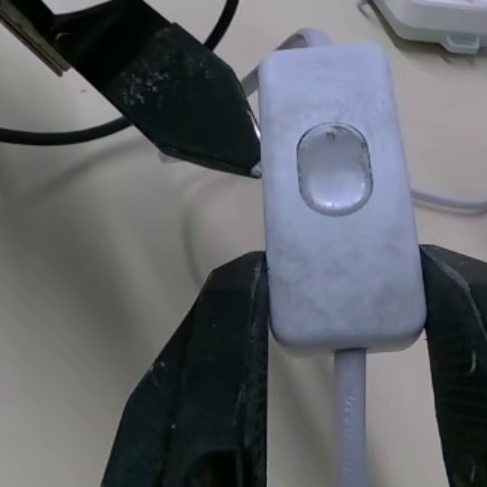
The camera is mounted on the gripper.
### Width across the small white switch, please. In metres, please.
0.012 m.

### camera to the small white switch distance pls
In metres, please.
0.096 m.

